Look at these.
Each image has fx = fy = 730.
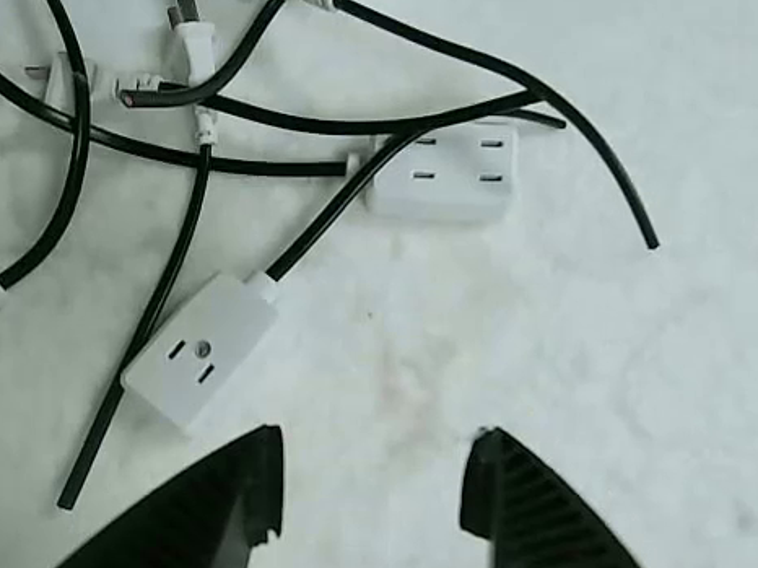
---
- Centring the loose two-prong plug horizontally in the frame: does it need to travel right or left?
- Right
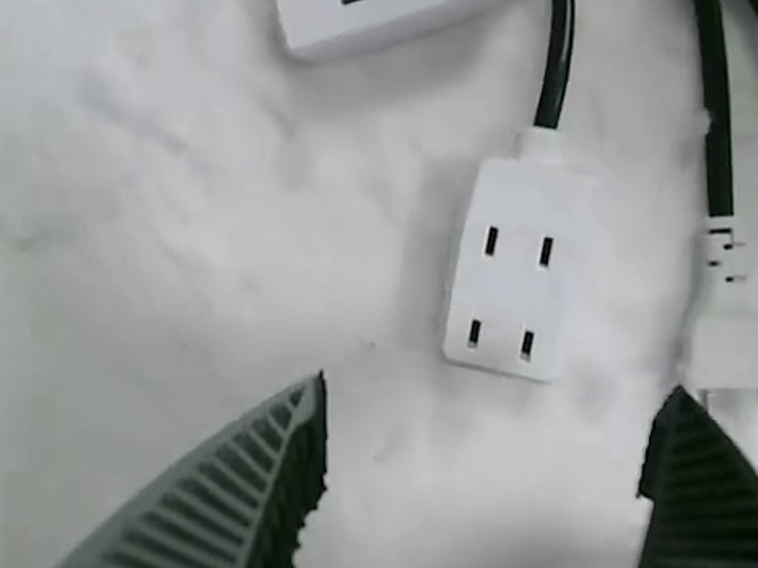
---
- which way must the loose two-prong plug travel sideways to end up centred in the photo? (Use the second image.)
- Left
